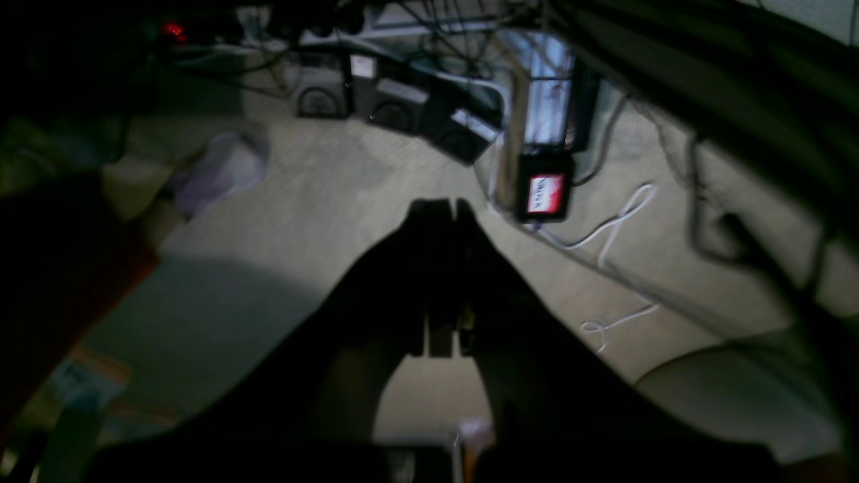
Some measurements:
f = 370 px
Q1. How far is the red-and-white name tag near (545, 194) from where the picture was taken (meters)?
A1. About 0.677 meters.

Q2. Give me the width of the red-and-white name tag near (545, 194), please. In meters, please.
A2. Looks like 0.063 meters.

